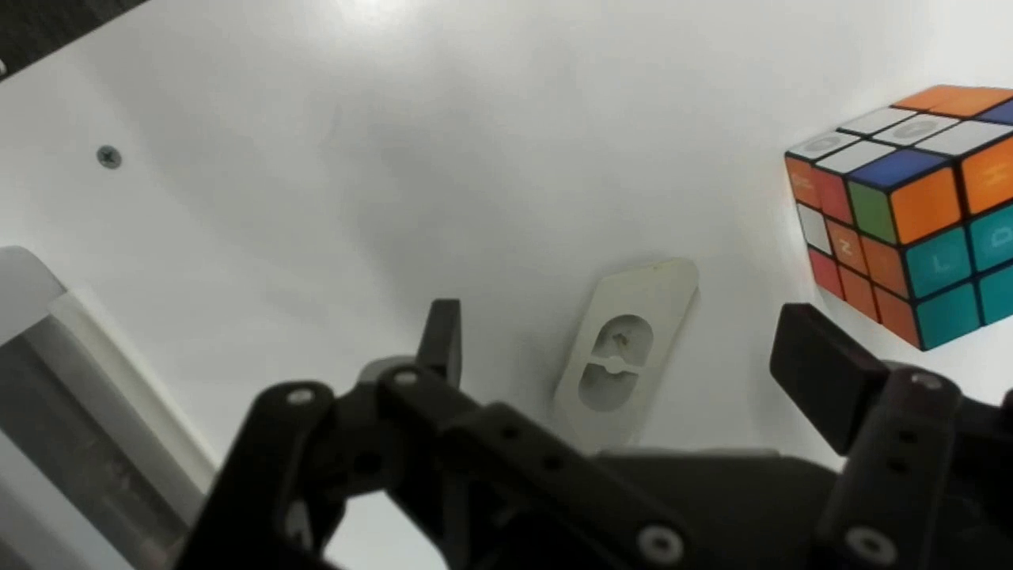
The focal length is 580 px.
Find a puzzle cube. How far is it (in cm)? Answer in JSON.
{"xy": [924, 210], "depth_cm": 16.0}
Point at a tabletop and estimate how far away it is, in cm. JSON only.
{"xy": [507, 173], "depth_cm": 20.6}
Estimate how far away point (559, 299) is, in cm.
22.6
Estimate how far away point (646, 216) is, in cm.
21.5
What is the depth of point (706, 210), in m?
0.216
